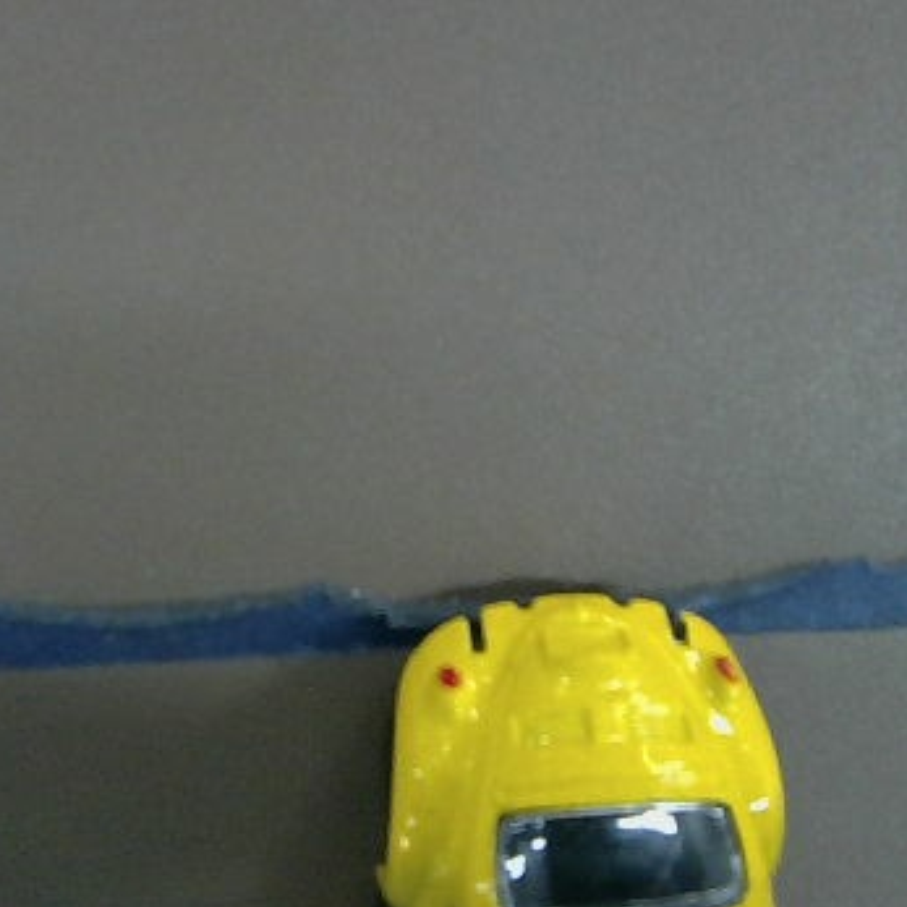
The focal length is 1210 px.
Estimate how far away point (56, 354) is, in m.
0.144
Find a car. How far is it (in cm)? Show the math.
Position in the image: (586, 772)
Endpoints: (390, 797), (782, 797)
Size in pixels = 782 - 390 = 392 px
Actual size ≈ 4.4 cm
Distance = focal length · actual size / size in pixels = 1210 · 4.4 / 392 = 13.6 cm
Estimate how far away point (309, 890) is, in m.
0.156
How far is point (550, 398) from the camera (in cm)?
15.3
